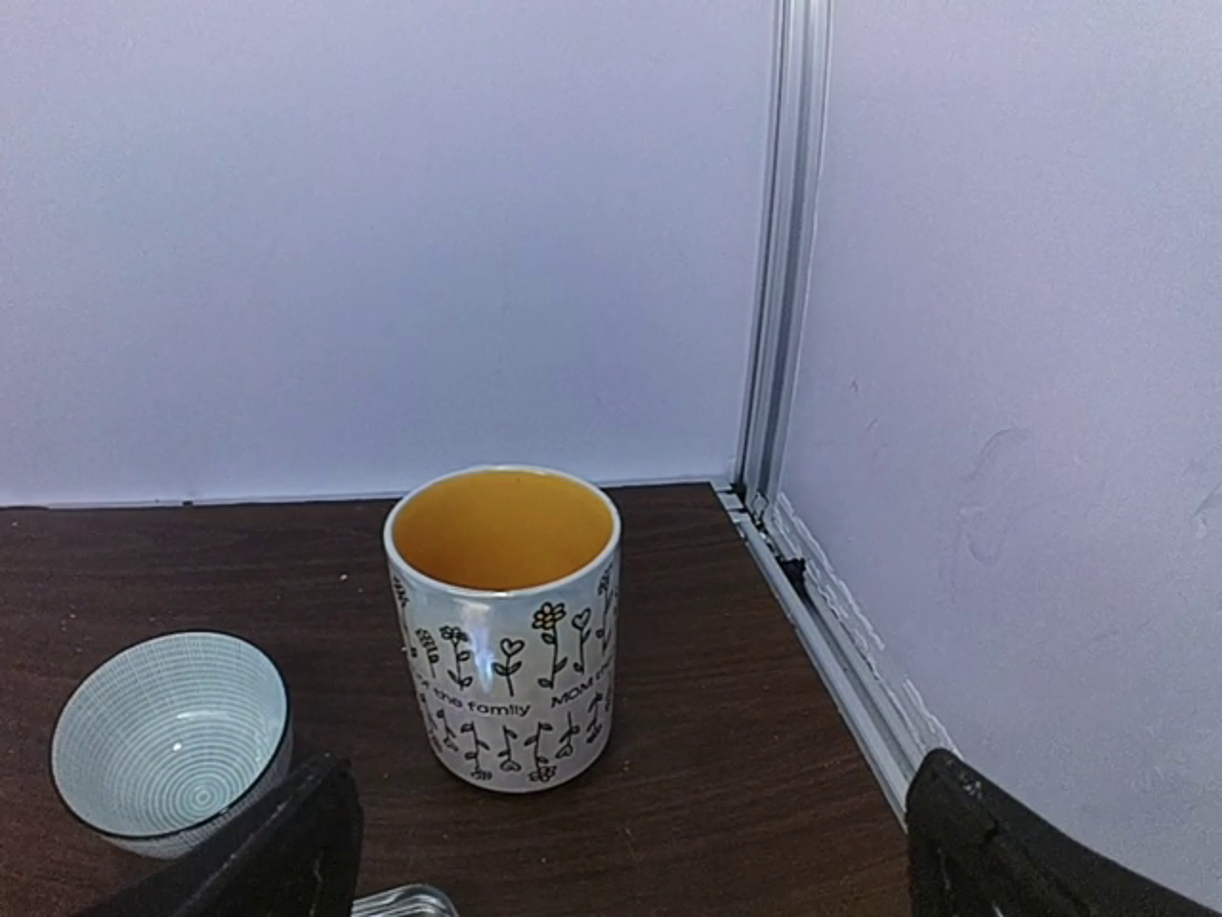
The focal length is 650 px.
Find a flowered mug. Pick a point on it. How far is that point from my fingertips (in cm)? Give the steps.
Where the fingertips would meet: at (631, 801), depth ≈ 9.2 cm
Flowered mug: at (503, 554), depth ≈ 27.7 cm
Forward = object depth - fingertip depth = 27.7 - 9.2 = 18.5 cm
Right of the fingertips ≈ -5.3 cm
Down from the fingertips ≈ -1.1 cm
Total distance = sqrt(forward^2 + right^2 + down^2) = sqrt(18.5^2 + (-5.3)^2 + (-1.1)^2) = 19.3 cm
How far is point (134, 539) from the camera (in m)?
0.40
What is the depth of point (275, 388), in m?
0.45
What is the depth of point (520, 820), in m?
0.24
